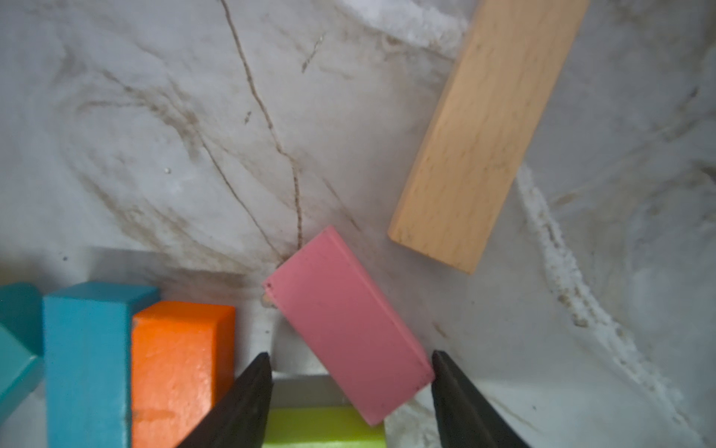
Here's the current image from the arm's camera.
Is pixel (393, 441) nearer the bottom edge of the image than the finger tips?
yes
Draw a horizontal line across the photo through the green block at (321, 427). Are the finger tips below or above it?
above
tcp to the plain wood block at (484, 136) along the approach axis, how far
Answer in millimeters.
19
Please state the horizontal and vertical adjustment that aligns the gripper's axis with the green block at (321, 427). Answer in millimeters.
left 12, then down 14
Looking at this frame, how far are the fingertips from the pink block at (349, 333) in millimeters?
21
